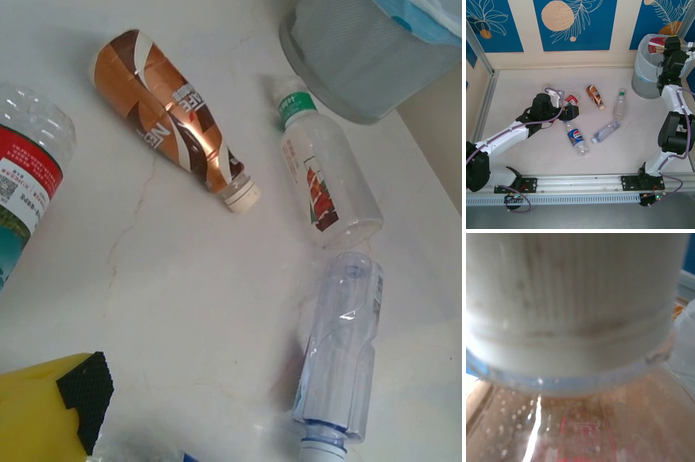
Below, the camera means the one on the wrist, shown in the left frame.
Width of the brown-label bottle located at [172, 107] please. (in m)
around 0.056 m
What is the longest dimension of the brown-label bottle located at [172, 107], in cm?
around 16.1 cm
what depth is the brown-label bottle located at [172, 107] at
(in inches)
around 11.4 in
